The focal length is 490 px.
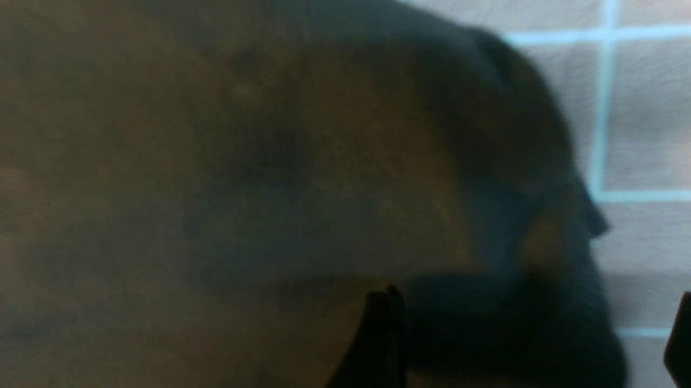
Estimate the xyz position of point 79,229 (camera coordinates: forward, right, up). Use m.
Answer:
(0.140, -0.078, -0.008)

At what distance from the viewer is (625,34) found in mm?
103

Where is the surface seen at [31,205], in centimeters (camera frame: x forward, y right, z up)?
(13.8, -9.1, -0.1)

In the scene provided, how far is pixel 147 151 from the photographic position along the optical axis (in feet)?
0.43

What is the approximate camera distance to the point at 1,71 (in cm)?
12.5

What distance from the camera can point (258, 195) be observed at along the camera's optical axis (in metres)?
0.13

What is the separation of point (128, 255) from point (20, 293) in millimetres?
37

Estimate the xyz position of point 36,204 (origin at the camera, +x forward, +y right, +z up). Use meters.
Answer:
(0.138, -0.089, 0.000)

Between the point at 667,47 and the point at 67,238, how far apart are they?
15.8 centimetres

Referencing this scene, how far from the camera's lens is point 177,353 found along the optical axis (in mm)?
146

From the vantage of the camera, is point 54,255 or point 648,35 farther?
point 54,255

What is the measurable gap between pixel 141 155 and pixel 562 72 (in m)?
0.11

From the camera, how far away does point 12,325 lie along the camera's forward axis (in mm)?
150

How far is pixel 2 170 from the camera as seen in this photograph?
134 mm

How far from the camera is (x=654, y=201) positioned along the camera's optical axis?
0.11m

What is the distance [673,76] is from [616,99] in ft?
0.04

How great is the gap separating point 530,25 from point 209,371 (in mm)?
127

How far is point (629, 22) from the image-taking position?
102mm

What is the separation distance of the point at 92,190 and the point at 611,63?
0.441 feet
